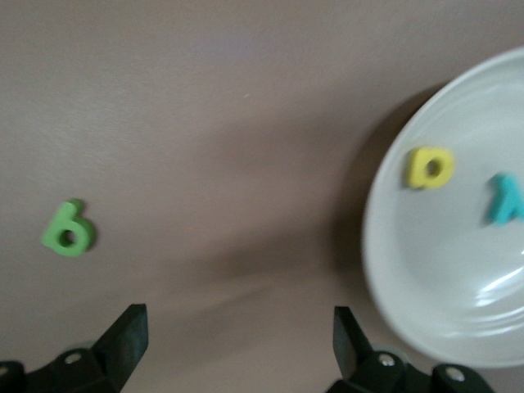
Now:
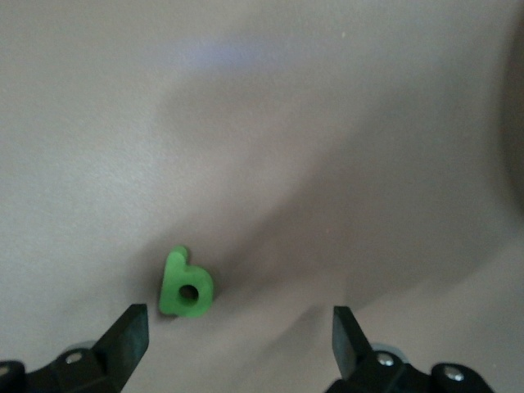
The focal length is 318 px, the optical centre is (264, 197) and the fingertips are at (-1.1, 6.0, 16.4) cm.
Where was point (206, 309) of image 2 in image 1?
[78, 253]
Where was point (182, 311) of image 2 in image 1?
[57, 248]
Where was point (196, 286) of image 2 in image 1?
[76, 234]
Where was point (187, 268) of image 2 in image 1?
[75, 218]
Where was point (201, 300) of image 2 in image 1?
[76, 246]
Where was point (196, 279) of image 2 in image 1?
[79, 229]
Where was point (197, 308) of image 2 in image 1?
[71, 250]
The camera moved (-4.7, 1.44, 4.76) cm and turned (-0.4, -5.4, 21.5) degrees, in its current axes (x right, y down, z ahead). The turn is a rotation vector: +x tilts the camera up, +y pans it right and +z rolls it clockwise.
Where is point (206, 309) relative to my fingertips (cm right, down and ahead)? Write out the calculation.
In image 1: (78, 253)
Lens distortion: small
With the camera's turn undone = (78, 253) rotated by (0.4, 5.4, -21.5) degrees = (147, 304)
Shift in x = 147 - 206 = -59 px
Pixels from centre = 147 - 264 = -117 px
Depth = (focal length × move right - pixels from centre × move ahead) / shift = (318 × (-4.7) - (-117) × 4.76) / (-59) = (-1494.6 - (-556.92)) / (-59) = -937.68 / (-59) = 15.9 cm
Right of the camera = (x - centre x) × depth / focal length = (206 - 264) × 15.9 / 318 = -2.9 cm
Down from the camera = (y - centre y) × depth / focal length = (309 - 197) × 15.9 / 318 = 5.6 cm
From the fingertips = (right, down, depth) - fingertips = (-2.9, 5.6, 15.9) - (-1.1, 6.0, 16.4) = (-1.8, -0.4, -0.5) cm
Between the fingers? yes
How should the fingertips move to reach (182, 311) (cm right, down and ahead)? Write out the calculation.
In image 1: (57, 248)
Lens distortion: small
With the camera's turn undone = (57, 248) rotated by (0.4, 5.4, -21.5) degrees = (127, 306)
Shift in x = 127 - 182 = -55 px
Pixels from centre = 127 - 264 = -137 px
Depth = (focal length × move right - pixels from centre × move ahead) / shift = (318 × (-4.7) - (-137) × 4.76) / (-55) = (-1494.6 - (-652.12)) / (-55) = -842.48 / (-55) = 15.3 cm
Right of the camera = (x - centre x) × depth / focal length = (182 - 264) × 15.3 / 318 = -3.9 cm
Down from the camera = (y - centre y) × depth / focal length = (311 - 197) × 15.3 / 318 = 5.5 cm
From the fingertips = (right, down, depth) - fingertips = (-3.9, 5.5, 15.3) - (-1.1, 6.0, 16.4) = (-2.8, -0.5, -1.1) cm
Between the fingers? maybe
